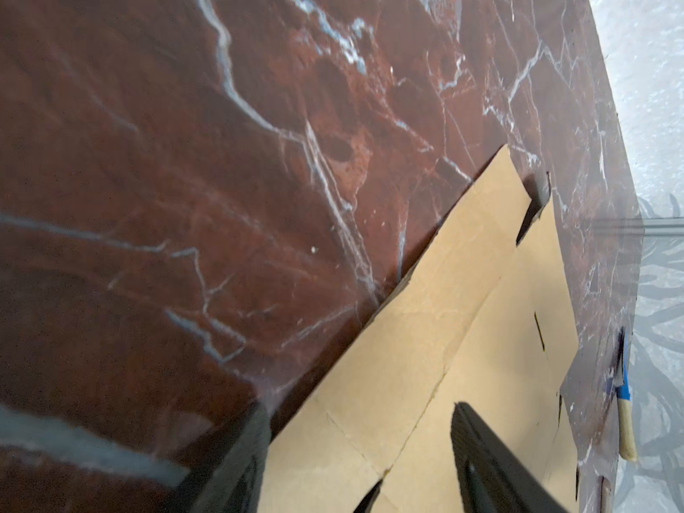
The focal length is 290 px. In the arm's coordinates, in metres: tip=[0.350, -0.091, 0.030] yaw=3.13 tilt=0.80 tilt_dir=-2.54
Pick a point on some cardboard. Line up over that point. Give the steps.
Cardboard: at (452, 343)
Going straight down, the gripper lands at: (325, 399)
Error right in the picture ≈ 0.076 m
Error up in the picture ≈ 0.005 m
Picture right, in the arm's axes = (cos(yaw), sin(yaw)) = (cos(3.13), sin(3.13)) = (-1.000, 0.012)
Picture up, in the arm's axes = (-sin(yaw), cos(yaw)) = (-0.012, -1.000)
Move = error right × picture right + error up × picture up = 0.076 × (-1.000, 0.012) + 0.005 × (-0.012, -1.000) = (-0.076, -0.004) m
New position = tip + move = (0.350, -0.091) + (-0.076, -0.004) = (0.274, -0.095) m
Distance to move = √((-0.076)² + (-0.004)²) = 0.076 m
Already lined up (within 0.02 m)? 0.076 ≥ 0.02, so no
